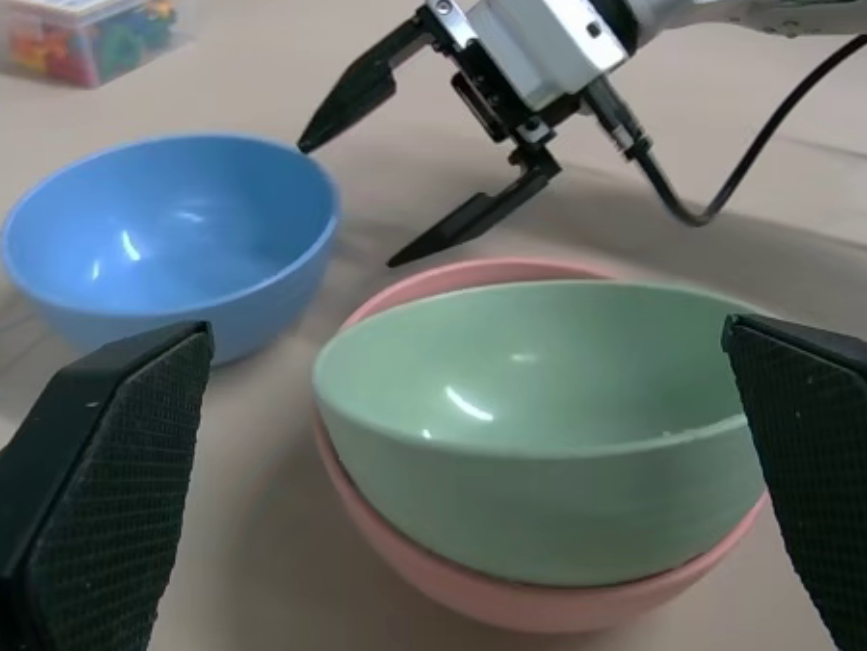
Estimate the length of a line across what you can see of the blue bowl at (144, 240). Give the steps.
Physical size: about 13.5 cm
Endpoints: (3, 227), (325, 258)
Size in pixels = sqrt((325 - 3)^2 + (258 - 227)^2) = 323 px
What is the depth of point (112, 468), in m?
0.069
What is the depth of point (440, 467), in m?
0.172
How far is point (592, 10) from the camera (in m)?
0.297
